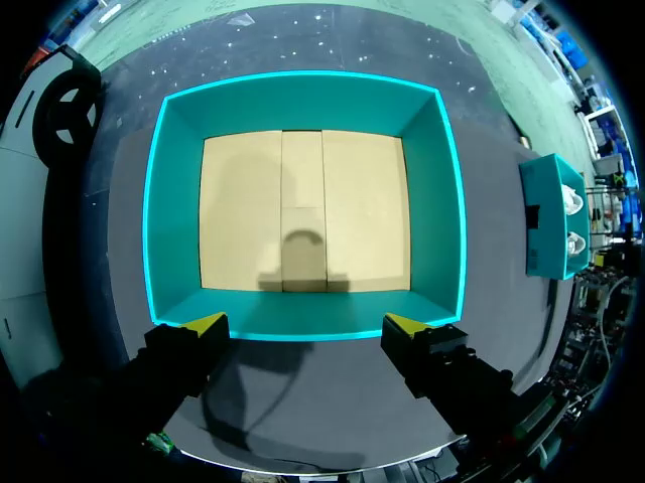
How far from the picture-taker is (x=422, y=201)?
0.288 meters

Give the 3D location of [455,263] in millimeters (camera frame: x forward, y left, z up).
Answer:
(212, -165, -26)

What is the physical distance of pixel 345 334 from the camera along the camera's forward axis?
0.642 feet

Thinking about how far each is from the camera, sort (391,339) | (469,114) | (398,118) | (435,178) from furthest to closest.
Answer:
1. (469,114)
2. (398,118)
3. (435,178)
4. (391,339)

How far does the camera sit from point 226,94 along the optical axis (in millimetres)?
211

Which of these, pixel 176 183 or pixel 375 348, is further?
pixel 375 348

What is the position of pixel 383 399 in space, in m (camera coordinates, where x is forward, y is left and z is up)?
(0.343, -0.144, -0.338)

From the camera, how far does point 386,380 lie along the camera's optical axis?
0.342 meters

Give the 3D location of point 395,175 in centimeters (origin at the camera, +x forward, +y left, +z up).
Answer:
(33.2, -13.6, 11.1)

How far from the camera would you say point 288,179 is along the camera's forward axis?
1.067 ft

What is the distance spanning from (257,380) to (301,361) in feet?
0.332

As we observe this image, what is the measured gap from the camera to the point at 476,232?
343mm

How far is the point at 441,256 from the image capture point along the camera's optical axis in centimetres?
24.2

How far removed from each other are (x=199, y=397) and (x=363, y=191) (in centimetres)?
55.1

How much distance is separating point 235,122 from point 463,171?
43.1 cm

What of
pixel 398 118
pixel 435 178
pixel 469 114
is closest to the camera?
pixel 435 178

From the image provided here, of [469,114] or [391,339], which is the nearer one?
[391,339]

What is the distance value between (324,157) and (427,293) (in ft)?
0.870

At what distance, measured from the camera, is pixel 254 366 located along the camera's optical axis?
33.2 centimetres

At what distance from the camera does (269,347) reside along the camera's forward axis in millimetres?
333

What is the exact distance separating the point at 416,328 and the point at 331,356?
304mm

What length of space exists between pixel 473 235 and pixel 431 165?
0.666 feet

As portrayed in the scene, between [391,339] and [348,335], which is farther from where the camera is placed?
[348,335]
